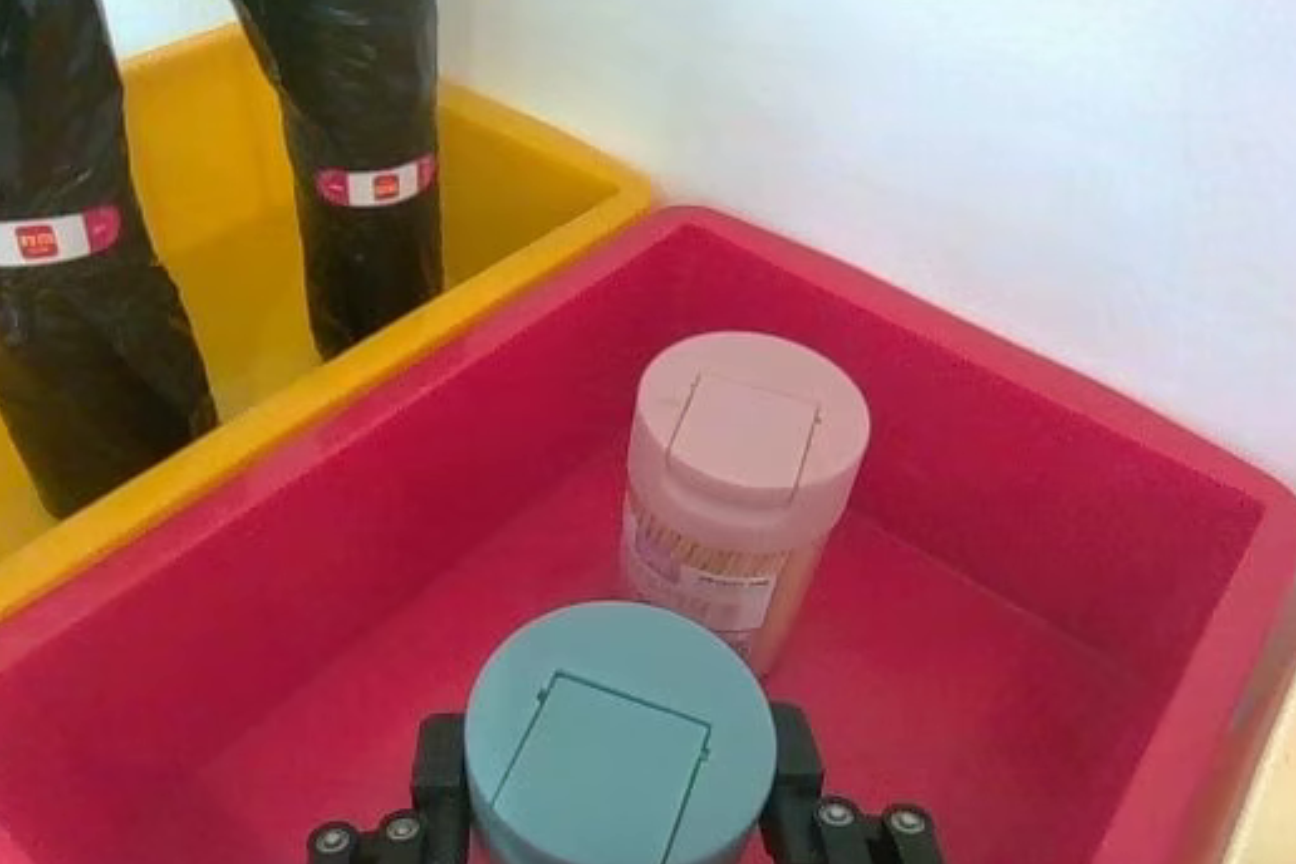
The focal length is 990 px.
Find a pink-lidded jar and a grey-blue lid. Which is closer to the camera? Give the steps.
Pink-lidded jar: at (752, 428), depth: about 20.4 cm
Grey-blue lid: at (616, 727), depth: about 15.2 cm
Depths: 15.2 < 20.4
Closer: grey-blue lid
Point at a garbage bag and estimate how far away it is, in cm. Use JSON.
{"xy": [337, 1], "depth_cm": 23.0}
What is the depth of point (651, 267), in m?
0.28
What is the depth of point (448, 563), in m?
0.27
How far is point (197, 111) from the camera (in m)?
0.35
